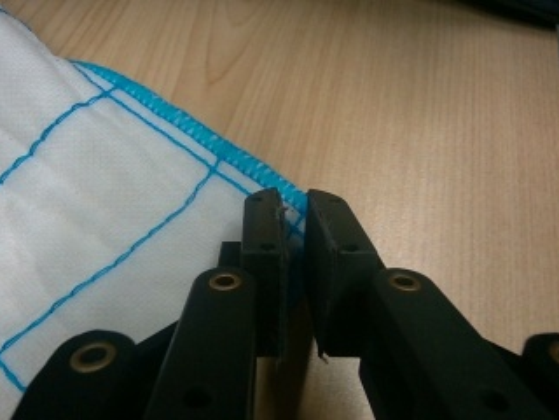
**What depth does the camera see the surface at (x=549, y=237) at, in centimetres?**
12.0 centimetres

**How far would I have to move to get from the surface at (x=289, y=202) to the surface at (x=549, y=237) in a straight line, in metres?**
0.080 metres

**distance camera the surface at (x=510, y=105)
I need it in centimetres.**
14.0 centimetres

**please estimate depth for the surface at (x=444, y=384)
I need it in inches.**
1.9 inches

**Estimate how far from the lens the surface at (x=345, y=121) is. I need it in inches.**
5.3 inches

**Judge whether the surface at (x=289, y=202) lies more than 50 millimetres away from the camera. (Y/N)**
Y

